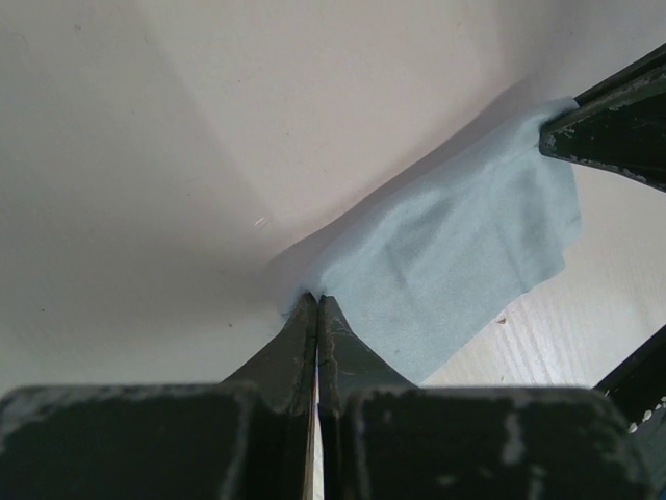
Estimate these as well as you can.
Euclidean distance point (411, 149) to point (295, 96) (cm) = 4.7
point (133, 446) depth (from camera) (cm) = 3.1
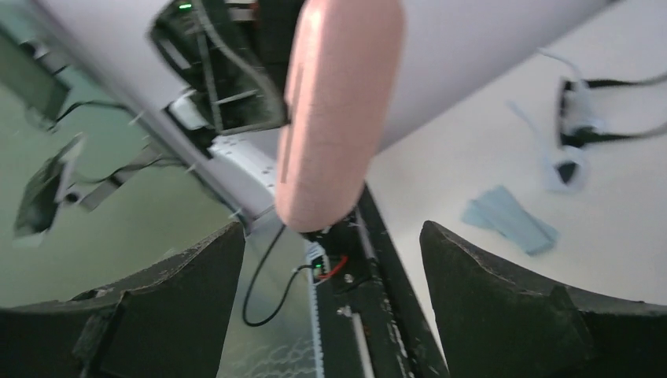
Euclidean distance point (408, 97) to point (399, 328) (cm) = 55.1
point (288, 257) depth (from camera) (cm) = 70.3
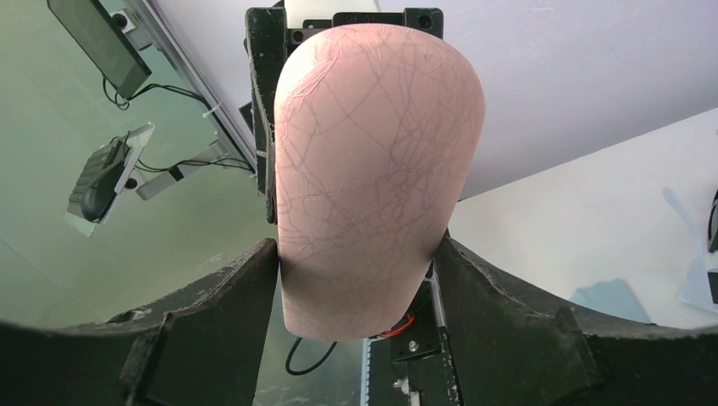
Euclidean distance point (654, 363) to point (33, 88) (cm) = 103.8
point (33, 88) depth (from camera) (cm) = 74.7
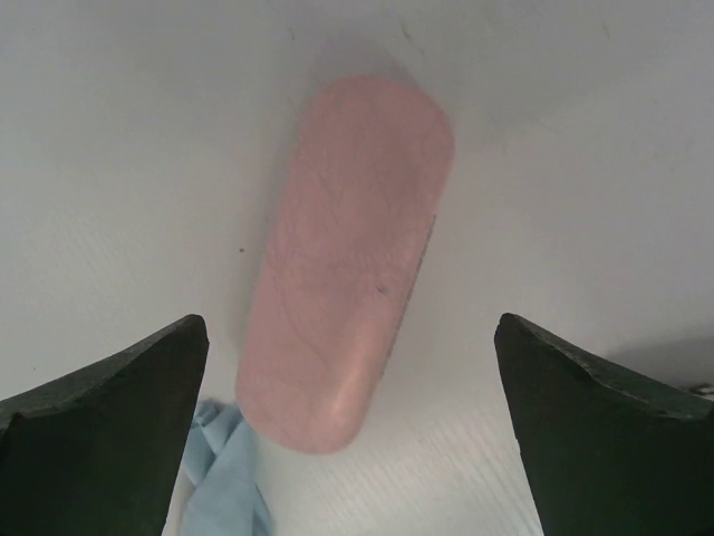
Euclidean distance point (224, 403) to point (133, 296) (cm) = 7.1
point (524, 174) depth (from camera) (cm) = 20.4
